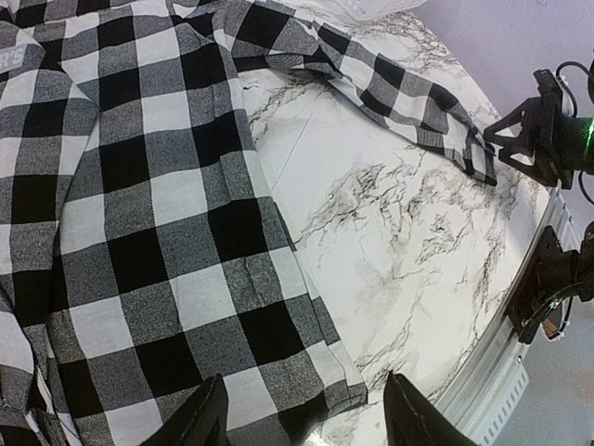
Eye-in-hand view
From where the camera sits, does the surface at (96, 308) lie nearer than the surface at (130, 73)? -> Yes
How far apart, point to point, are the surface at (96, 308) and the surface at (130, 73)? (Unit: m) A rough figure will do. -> ~0.20 metres
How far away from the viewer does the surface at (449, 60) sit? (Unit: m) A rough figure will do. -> ~0.41 metres
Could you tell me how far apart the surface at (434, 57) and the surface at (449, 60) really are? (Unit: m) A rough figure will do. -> ~0.04 metres
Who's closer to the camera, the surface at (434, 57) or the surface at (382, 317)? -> The surface at (382, 317)
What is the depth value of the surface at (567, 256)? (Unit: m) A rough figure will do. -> ~0.31 metres
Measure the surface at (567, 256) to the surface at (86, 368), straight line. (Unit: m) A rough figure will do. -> ~0.52 metres
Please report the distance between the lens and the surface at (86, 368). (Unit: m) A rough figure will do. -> ~0.17 metres
